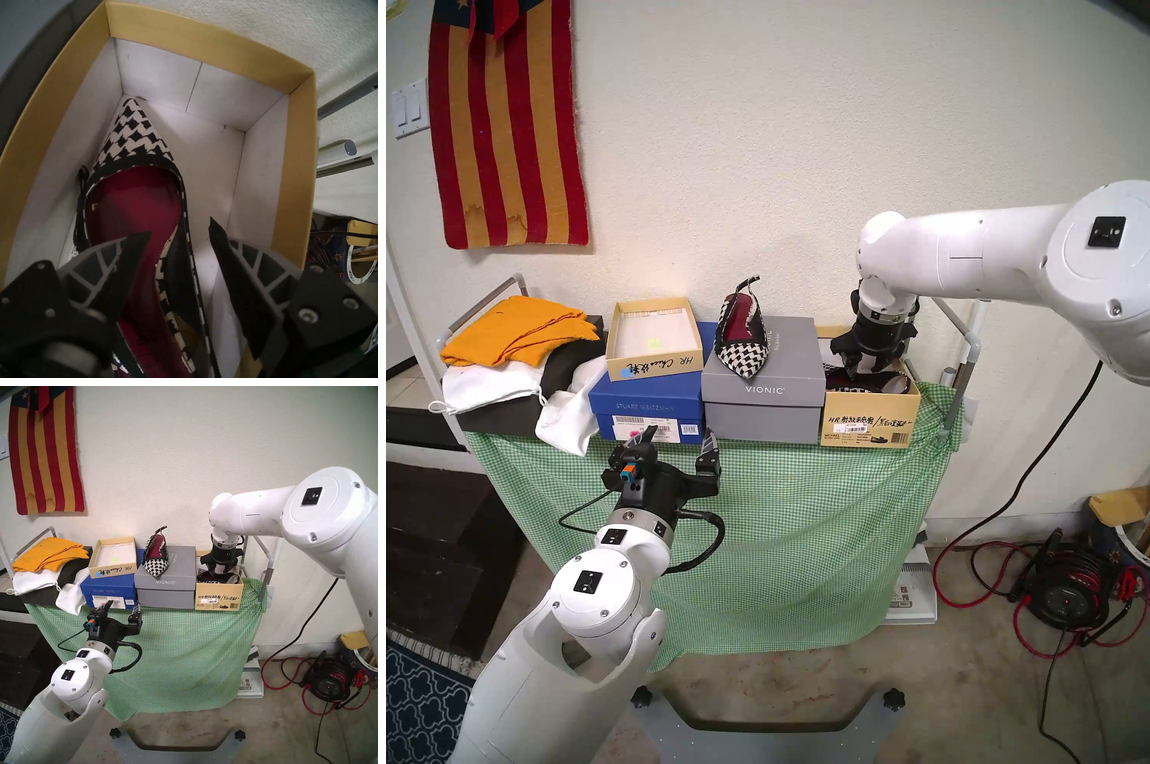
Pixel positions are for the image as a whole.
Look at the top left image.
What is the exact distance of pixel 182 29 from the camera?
4.56 inches

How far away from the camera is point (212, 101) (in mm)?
184

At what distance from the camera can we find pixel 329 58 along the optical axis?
0.156 meters

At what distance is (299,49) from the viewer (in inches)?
6.28

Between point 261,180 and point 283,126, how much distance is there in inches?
1.90

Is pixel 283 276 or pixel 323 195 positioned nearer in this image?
pixel 283 276

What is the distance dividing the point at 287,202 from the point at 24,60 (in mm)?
162

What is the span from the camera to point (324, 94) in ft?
0.683

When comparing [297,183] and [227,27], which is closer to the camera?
[297,183]

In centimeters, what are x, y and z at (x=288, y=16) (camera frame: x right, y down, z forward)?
(8.9, -15.0, 12.8)

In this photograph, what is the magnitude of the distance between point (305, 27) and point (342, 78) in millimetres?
80

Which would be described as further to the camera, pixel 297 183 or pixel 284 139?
pixel 284 139

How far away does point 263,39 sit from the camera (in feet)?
0.526

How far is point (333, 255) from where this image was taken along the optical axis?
1006mm

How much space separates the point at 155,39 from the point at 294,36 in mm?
132

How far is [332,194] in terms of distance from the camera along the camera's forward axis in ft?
2.073

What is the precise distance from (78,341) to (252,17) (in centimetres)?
23.7

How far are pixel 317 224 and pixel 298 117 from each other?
1.347m

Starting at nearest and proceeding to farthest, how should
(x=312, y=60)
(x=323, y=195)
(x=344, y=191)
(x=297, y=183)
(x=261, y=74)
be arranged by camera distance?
1. (x=297, y=183)
2. (x=261, y=74)
3. (x=312, y=60)
4. (x=344, y=191)
5. (x=323, y=195)

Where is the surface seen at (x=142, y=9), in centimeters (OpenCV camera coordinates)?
(-3.0, -12.2, 10.3)

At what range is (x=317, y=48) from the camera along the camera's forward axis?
151 millimetres

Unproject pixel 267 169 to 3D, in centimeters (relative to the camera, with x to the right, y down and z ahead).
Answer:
(6.6, -1.6, 15.5)

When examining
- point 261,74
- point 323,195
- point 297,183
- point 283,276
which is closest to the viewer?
point 283,276
